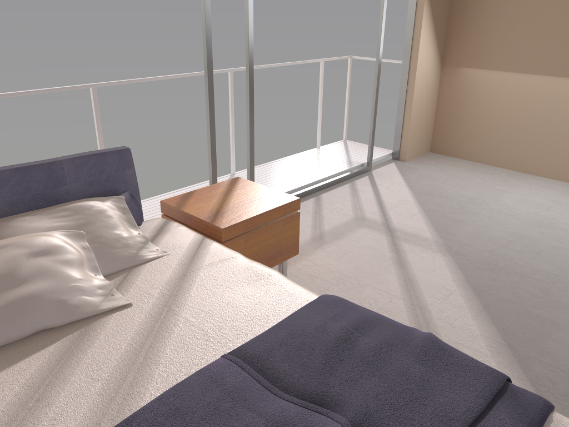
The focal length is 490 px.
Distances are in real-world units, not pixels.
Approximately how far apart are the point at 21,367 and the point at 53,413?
27 centimetres

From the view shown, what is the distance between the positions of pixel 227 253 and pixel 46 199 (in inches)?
35.0

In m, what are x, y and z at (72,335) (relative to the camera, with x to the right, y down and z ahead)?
(-0.75, 0.43, 1.74)

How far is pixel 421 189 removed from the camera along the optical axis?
479 centimetres

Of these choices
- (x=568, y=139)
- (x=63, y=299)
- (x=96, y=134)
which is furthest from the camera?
(x=568, y=139)

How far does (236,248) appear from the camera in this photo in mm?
2698

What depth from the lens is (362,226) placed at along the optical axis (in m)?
3.98

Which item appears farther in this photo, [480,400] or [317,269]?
[317,269]

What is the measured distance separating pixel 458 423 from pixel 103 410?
101 centimetres

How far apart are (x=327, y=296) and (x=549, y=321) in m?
1.61

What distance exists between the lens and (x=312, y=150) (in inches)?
224

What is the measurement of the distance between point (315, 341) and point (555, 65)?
4.47 m

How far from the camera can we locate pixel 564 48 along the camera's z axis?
4746mm

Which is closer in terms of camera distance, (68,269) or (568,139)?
(68,269)

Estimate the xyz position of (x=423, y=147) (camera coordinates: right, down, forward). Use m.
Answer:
(1.64, -0.78, 5.84)

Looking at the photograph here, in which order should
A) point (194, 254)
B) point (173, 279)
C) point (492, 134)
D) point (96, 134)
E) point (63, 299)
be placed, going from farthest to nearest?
point (492, 134)
point (96, 134)
point (194, 254)
point (173, 279)
point (63, 299)

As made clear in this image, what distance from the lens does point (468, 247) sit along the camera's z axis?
12.1 feet

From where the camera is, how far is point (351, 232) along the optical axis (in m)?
3.87

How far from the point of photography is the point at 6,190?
2.19 m

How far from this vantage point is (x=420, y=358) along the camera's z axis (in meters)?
1.60

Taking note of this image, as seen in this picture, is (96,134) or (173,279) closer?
(173,279)

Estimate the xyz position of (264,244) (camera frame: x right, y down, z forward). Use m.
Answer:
(-0.11, 0.18, 2.87)

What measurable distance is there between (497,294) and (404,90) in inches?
116
